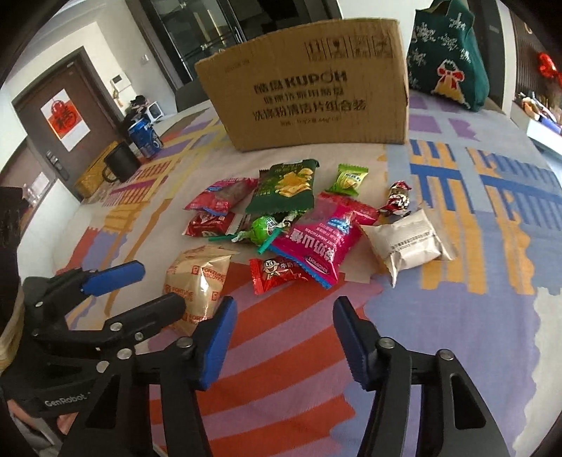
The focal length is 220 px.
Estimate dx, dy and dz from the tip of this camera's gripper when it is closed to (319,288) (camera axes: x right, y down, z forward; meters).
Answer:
(0.023, -0.004, 0.019)

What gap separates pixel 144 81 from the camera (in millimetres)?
1343

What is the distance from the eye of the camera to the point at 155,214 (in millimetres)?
279

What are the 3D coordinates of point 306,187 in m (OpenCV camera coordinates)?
(0.017, -0.042, 0.161)

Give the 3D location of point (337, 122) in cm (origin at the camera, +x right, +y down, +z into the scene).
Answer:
(6.0, -13.4, 21.3)

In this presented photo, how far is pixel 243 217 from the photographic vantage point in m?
0.208

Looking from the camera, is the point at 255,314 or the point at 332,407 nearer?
the point at 332,407

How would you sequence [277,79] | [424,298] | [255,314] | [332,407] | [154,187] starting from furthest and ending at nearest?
[154,187] > [277,79] > [255,314] > [424,298] > [332,407]

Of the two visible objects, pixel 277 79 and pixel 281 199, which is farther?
pixel 277 79

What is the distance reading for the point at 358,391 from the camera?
0.101 m

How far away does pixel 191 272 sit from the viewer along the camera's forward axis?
143mm

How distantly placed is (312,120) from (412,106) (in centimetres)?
20.6

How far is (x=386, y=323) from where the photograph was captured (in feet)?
0.393

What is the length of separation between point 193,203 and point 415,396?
0.806ft

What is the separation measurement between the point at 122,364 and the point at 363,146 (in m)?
0.278

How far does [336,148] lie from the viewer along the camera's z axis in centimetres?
23.4

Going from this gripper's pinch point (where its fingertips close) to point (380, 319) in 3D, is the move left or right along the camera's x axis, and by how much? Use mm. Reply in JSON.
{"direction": "right", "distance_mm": 61}

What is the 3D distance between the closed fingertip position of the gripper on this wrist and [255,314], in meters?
0.035

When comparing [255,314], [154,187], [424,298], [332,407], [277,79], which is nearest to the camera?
[332,407]

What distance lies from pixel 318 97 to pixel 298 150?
0.250ft

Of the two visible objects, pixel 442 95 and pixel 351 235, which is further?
pixel 442 95

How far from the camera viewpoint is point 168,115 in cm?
168.6

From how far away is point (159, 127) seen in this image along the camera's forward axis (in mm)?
762

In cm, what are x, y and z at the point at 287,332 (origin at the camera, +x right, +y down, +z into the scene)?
(0.2, 6.0, 13.7)

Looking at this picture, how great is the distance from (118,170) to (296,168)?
53.3 centimetres

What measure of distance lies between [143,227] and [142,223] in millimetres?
14

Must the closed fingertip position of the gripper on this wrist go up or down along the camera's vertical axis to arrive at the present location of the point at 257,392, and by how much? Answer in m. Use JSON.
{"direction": "down", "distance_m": 0.062}
